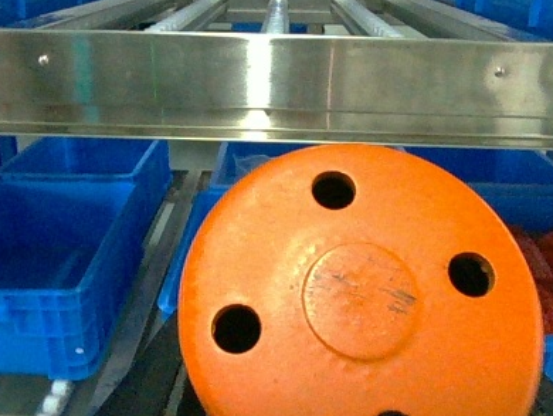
the spot at pixel (172,409) depth value - 0.069 m.
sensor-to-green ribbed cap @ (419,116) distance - No green ribbed cap in view.
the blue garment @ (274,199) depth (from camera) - No blue garment visible.
point-to-point distance the spot at pixel (240,354)–the spot at pixel (457,198) - 0.033 m.
the orange cap @ (360,324) → the spot at pixel (389,97) length - 0.475 m.
